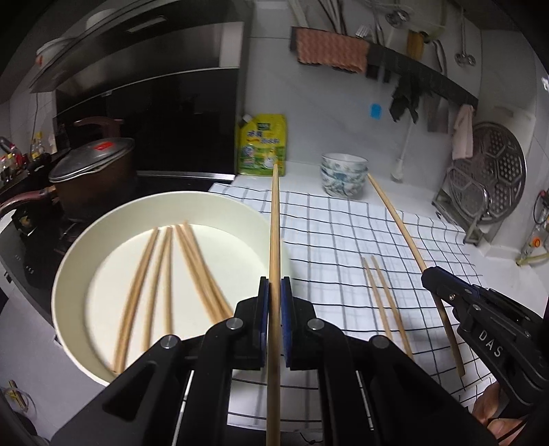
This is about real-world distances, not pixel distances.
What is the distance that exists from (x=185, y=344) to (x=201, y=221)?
27.9 centimetres

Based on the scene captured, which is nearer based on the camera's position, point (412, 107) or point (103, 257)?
point (103, 257)

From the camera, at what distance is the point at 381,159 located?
1.774 ft

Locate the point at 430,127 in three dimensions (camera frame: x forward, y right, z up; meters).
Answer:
(0.431, 0.454, 0.299)

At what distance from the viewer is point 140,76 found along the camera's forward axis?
37.0 cm

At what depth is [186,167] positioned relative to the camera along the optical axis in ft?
1.769

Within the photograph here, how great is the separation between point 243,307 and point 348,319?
20.5cm

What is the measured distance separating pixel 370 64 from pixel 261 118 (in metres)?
0.328

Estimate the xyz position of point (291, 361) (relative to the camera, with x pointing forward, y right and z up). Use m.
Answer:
(0.064, 0.006, -0.047)

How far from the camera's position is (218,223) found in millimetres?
322

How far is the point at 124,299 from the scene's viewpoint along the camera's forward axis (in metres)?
0.202

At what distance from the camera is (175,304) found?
0.698ft

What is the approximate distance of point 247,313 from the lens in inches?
3.40

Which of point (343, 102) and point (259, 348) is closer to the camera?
point (259, 348)

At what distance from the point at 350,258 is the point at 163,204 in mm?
321

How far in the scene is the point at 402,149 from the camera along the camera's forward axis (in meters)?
0.511

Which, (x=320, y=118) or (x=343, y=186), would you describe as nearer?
(x=343, y=186)
